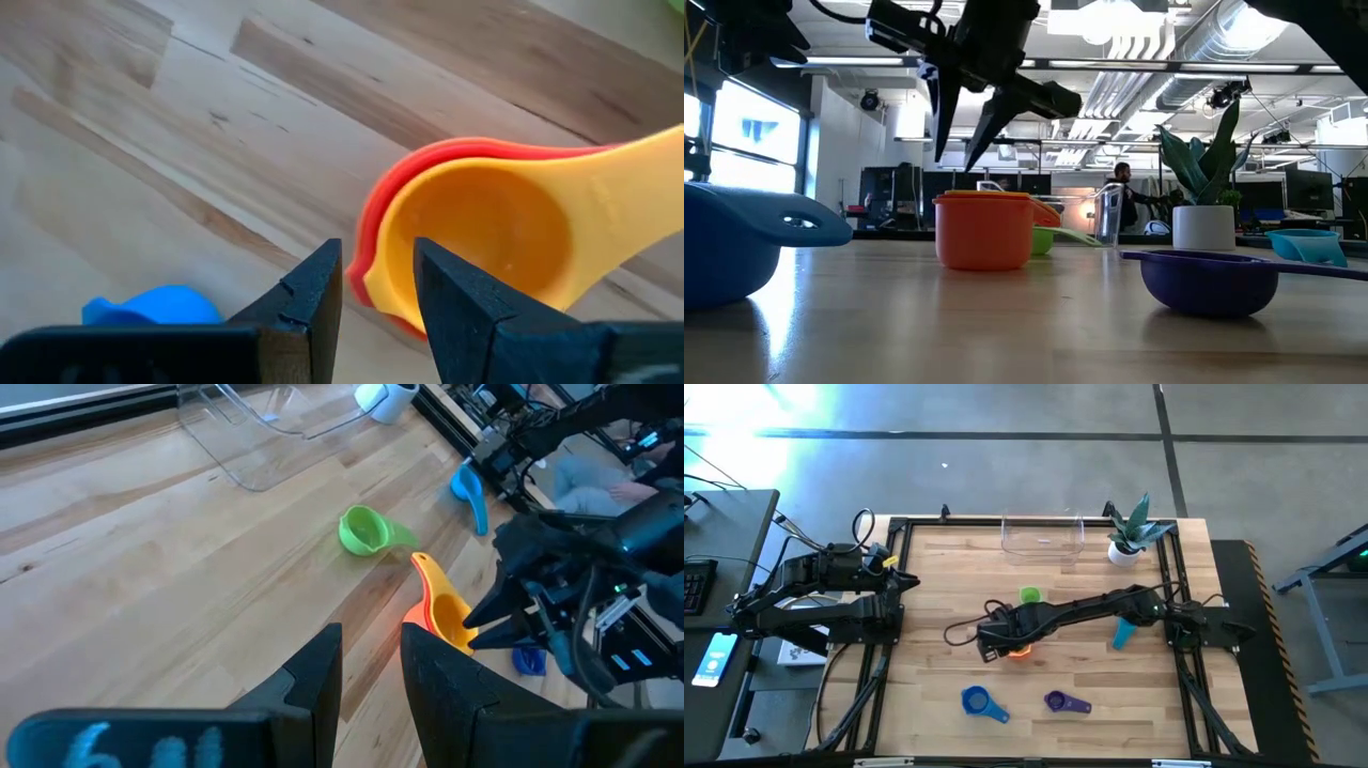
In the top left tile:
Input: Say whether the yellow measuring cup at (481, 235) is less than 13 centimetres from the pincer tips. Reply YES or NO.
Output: YES
